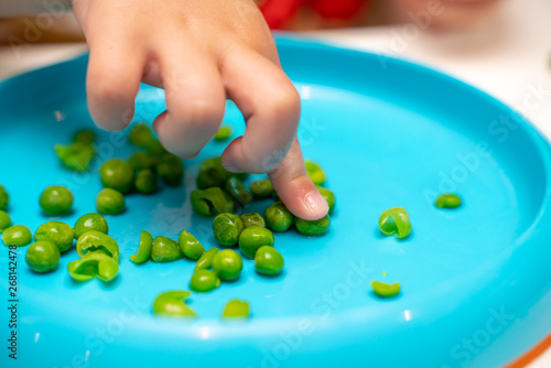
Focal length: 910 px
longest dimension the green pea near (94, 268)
0.4 inches
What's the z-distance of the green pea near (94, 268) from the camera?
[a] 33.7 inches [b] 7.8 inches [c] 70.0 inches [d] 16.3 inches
b
